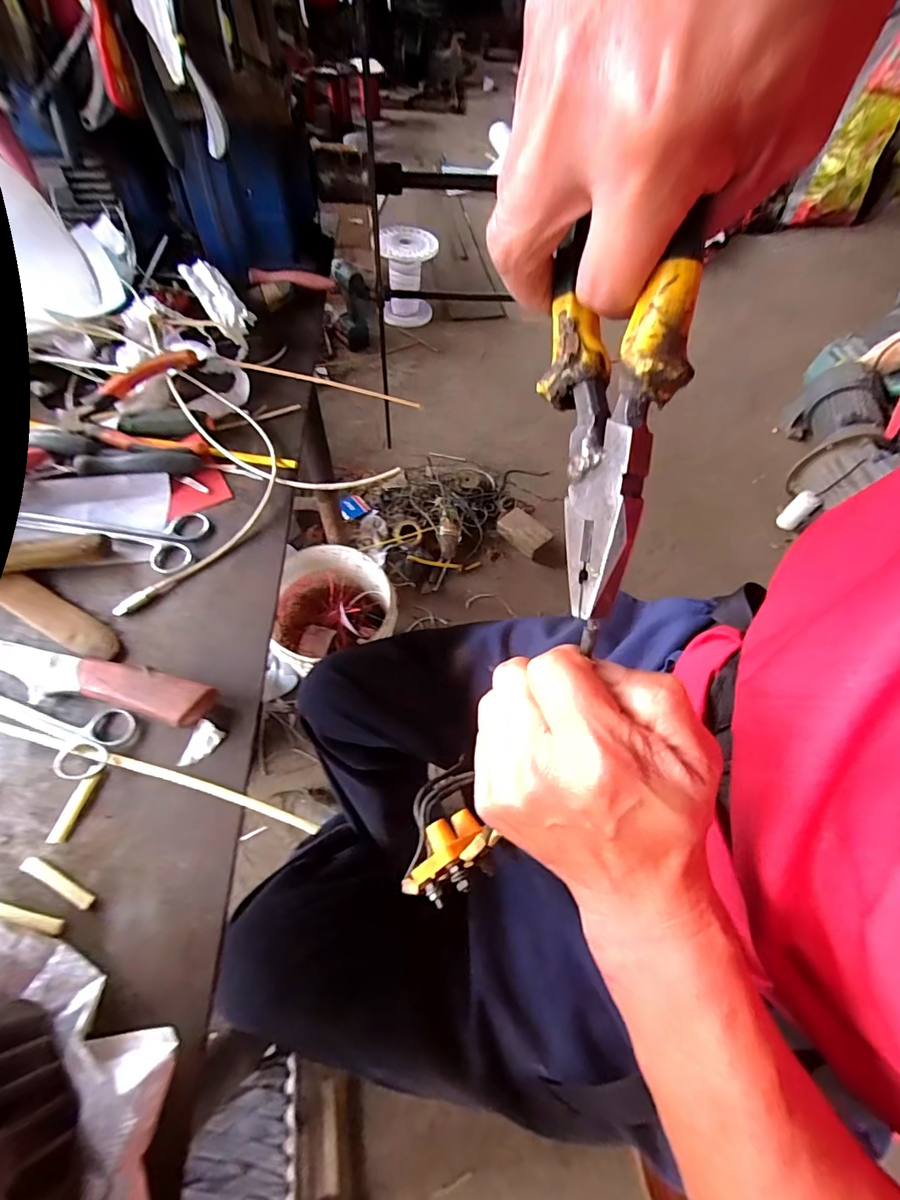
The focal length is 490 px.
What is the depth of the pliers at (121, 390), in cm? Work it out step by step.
Edges: (68, 429), (196, 429)
Physical size across the line of sight ~ 12.3 cm
Size in the image = 196 - 68 = 128 px
Depth = focal length * physical size / size in the image = 490 * 12.3 / 128 = 47.1 cm
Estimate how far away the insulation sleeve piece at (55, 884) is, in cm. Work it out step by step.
Edges: (24, 859), (93, 906)
Physical size across the line of sight ~ 4.8 cm
Size in the image = sqrt((93 - 24)**2 + (906 - 859)**2) = 83 px
Depth = focal length * physical size / size in the image = 490 * 4.8 / 83 = 28.3 cm
